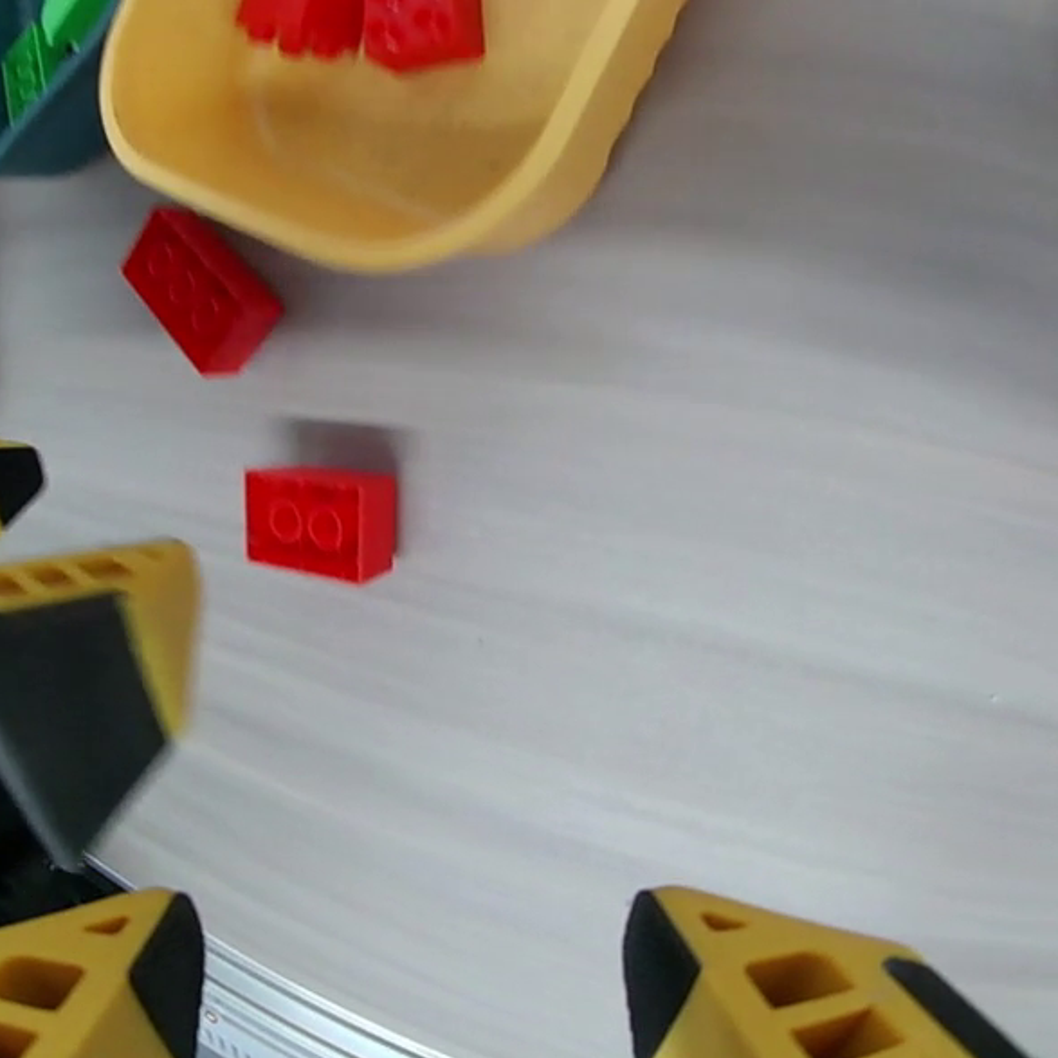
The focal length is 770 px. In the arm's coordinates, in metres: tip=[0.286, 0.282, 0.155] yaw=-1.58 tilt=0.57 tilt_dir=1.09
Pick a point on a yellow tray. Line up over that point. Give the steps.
Yellow tray: at (357, 164)
Where the gripper would land: (677, 626)
Offset right in the image: about -0.102 m
Offset up in the image: about 0.141 m
Image right, in the arm's axes = (cos(yaw), sin(yaw)) = (cos(-1.58), sin(-1.58)) = (-0.009, -1.000)
Image up, in the arm's axes = (-sin(yaw), cos(yaw)) = (1.000, -0.009)
Move = offset right * image right + offset up * image up = -0.102 * (-0.009, -1.000) + 0.141 * (1.000, -0.009) = (0.142, 0.101) m
New position = tip + move = (0.286, 0.282) + (0.142, 0.101) = (0.428, 0.383) m
Distance to move = sqrt(0.142^2 + 0.101^2) = 0.174 m
Lined up already (within 0.02 m)? 0.174 >= 0.02, so no
